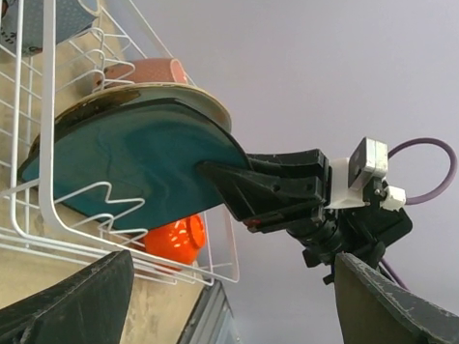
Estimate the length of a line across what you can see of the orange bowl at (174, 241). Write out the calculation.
Physical size ≈ 8.4 cm
Edges: (149, 253), (205, 235)
Size in the image = √((205 − 149)² + (253 − 235)²) = 59 px
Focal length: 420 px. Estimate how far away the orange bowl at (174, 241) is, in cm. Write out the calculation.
Distance from the camera = focal length × physical size / size in the image = 420 × 8.4 / 59 = 59.8 cm
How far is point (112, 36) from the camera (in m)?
0.664
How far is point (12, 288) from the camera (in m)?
0.364
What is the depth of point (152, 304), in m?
0.592
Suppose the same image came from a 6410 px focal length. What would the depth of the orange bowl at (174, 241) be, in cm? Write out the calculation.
Distance from the camera = focal length × physical size / size in the image = 6410 × 8.4 / 59 = 912.6 cm
